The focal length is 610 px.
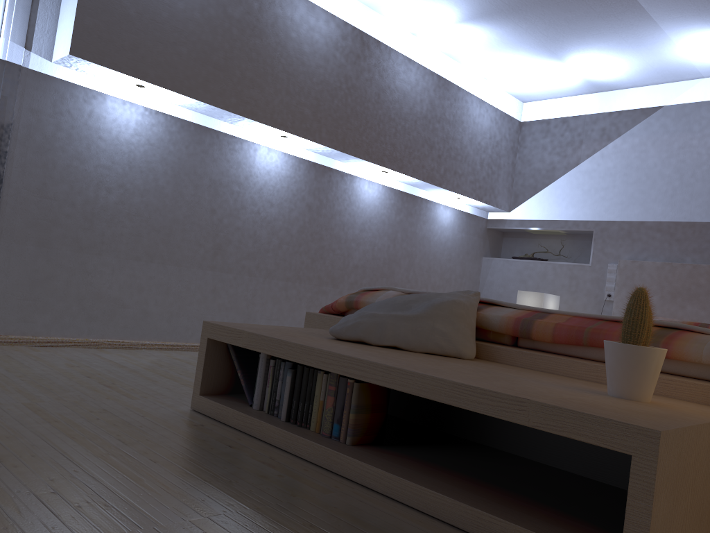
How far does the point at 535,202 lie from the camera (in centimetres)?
538

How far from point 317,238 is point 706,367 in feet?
9.39

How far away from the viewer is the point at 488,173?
17.3 ft

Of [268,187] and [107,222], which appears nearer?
[107,222]

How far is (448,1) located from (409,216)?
1.64 m

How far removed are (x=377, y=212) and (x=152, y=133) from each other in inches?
72.7

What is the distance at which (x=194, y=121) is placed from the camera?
11.6 ft

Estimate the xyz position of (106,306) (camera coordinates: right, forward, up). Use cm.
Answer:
(-131, 324, -21)

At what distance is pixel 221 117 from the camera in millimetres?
3582

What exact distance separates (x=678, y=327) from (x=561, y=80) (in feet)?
11.8

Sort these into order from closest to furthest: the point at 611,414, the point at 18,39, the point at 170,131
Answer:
1. the point at 611,414
2. the point at 18,39
3. the point at 170,131

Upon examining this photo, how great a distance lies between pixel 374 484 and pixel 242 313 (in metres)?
2.49

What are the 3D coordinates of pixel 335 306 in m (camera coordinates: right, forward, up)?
(-0.08, 2.71, -0.18)

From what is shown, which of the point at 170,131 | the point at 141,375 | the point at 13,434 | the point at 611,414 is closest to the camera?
the point at 611,414

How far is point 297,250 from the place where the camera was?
413 cm

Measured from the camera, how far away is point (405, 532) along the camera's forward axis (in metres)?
1.25

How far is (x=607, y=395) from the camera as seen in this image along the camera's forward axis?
149 centimetres

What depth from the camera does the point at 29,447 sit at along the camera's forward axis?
147cm

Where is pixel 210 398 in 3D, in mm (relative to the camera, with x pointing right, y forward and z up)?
(-484, 2059, -440)

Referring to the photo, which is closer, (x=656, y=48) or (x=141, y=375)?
(x=141, y=375)

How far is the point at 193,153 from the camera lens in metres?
3.54

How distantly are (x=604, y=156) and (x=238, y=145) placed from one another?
9.89 feet

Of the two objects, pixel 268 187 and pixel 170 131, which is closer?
pixel 170 131
